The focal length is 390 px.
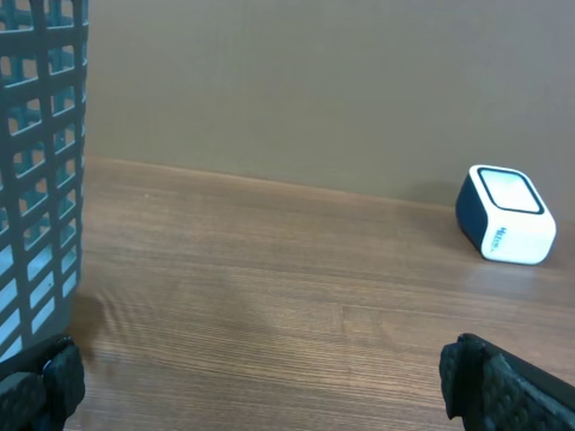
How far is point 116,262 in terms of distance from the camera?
387mm

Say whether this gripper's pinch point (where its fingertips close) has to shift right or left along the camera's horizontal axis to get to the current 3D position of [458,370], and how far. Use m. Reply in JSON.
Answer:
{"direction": "right", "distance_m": 0.046}

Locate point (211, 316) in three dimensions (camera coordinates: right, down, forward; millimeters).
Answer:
(-68, 90, 343)

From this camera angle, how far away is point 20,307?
21.6 centimetres

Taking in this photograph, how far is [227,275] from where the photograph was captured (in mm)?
397

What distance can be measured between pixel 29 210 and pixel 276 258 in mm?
272

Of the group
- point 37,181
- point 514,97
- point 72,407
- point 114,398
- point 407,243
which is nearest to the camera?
point 72,407

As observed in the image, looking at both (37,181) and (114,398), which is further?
(114,398)

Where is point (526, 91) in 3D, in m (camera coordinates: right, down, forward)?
(0.330, -0.171, 0.550)

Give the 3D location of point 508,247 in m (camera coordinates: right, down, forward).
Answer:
(0.275, 0.040, 0.496)

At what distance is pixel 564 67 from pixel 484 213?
23.4cm

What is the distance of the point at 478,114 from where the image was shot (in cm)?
56.7

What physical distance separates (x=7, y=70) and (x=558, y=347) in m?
0.484

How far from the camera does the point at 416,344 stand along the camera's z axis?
354mm

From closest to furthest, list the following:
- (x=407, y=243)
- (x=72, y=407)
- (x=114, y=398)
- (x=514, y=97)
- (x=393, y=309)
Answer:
1. (x=72, y=407)
2. (x=114, y=398)
3. (x=393, y=309)
4. (x=407, y=243)
5. (x=514, y=97)

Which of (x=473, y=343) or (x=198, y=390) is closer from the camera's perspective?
(x=473, y=343)

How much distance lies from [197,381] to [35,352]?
227 millimetres

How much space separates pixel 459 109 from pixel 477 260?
0.713 feet

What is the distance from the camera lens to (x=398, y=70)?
1.770 ft

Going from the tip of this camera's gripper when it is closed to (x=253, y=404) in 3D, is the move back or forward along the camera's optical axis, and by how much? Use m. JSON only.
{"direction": "forward", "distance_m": 0.180}

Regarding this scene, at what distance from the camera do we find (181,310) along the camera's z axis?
0.344 meters

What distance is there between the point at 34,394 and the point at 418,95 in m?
0.573

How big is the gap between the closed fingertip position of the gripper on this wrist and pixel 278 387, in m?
0.218

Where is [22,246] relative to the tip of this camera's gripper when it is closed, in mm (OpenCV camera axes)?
(-139, -17, 109)

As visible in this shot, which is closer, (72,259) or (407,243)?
(72,259)

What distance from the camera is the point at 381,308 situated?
0.390 meters

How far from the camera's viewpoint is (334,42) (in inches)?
20.62
